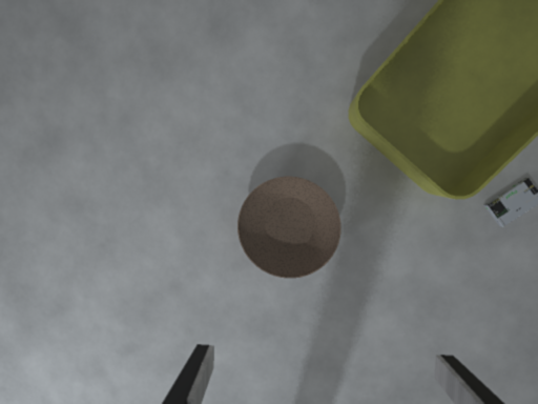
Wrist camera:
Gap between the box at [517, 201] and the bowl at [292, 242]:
16.4 cm
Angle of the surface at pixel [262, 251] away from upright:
41 deg
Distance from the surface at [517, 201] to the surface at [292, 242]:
24.9 cm
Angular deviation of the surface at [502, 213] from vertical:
90 deg
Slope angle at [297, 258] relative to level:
44 deg
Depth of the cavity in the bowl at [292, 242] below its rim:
3.2 cm
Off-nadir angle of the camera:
9 deg
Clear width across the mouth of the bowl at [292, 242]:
11.1 cm
